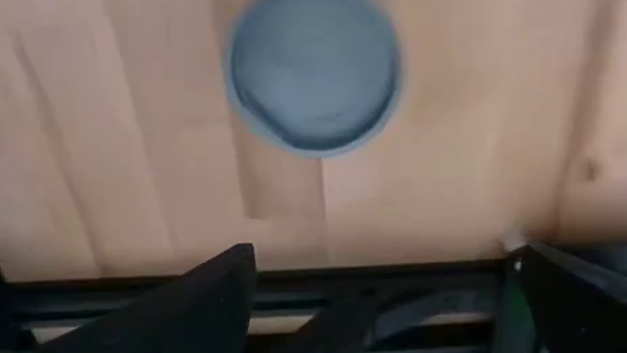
In this picture, how far from the camera is the surface at (430, 41) (centimeters)?

20.6 cm

From this vantage point, how far off is the surface at (78, 37) (centimeters)?

21.4 cm

For this photo, is the surface at (320, 342) or the surface at (514, 30) closer to the camera?

the surface at (514, 30)

What is the distance between the camera and the surface at (545, 185) (centimeters)?

24.1 cm

